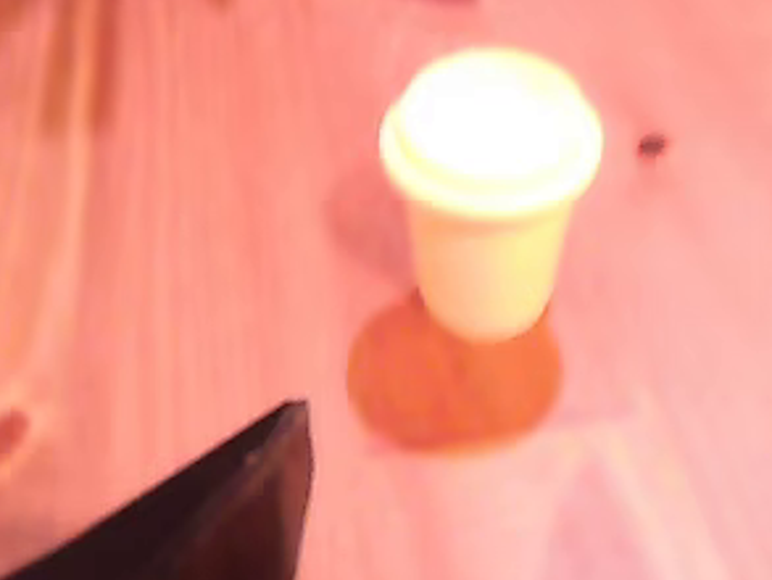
Give me the longest visible dimension of the cup at pixel (491, 138). No need to be exact. Answer in a sentence. The physical length of the cup at pixel (491, 138) comes to roughly 2 inches.
What depth does the camera see the cup at pixel (491, 138) at? No need to be exact. Answer in a sentence. The z-distance from the camera to the cup at pixel (491, 138) is 7 inches.
Let me know whether the cup at pixel (491, 138) exceeds 3 inches in width. Answer yes or no. No.
